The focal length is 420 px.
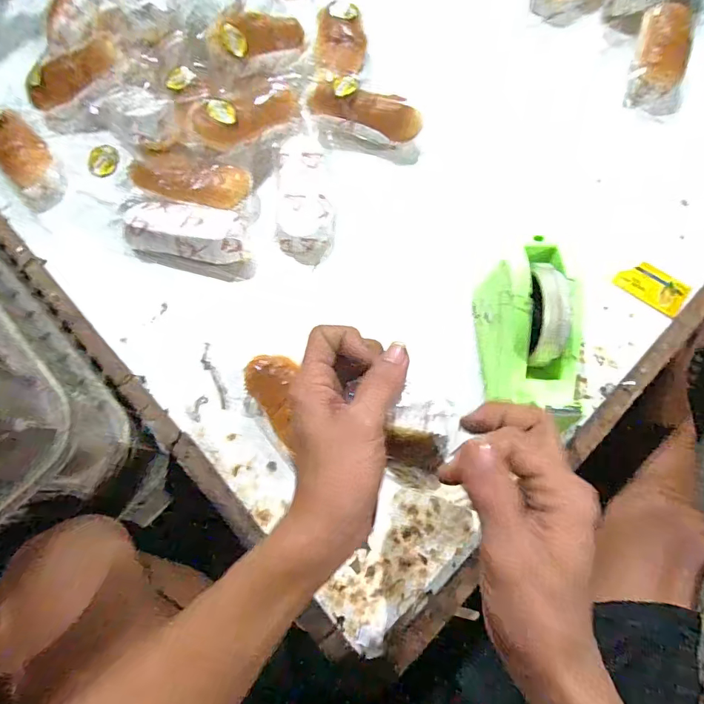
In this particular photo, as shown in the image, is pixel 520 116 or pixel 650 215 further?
pixel 520 116

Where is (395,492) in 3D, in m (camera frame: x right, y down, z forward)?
(0.043, 0.140, 0.422)

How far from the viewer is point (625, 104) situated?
565 mm

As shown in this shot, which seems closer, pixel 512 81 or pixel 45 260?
pixel 45 260

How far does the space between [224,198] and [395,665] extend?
0.508 metres

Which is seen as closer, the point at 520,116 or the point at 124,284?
the point at 124,284

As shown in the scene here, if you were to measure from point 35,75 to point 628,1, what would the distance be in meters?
0.789

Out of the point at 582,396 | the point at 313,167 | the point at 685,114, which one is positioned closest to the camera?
the point at 582,396

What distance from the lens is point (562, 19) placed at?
60.7cm

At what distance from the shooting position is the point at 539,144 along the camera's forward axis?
0.565m

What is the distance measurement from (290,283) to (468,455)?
354mm

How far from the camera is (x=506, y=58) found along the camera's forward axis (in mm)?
626

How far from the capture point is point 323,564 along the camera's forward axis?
22.1 cm

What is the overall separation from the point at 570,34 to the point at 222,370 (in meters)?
0.677

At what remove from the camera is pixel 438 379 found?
1.513 ft

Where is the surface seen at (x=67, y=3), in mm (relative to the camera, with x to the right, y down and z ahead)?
(-388, -476, 577)

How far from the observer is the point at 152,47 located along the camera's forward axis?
1.806 ft

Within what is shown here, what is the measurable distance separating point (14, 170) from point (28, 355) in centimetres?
34.6

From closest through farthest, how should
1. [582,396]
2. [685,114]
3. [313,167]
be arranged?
[582,396] → [313,167] → [685,114]

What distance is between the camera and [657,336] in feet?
1.506

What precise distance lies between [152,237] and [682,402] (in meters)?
0.724

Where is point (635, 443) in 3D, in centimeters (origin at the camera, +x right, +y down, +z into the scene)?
(39.8, 12.9, 59.4)

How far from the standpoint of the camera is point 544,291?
1.183 ft
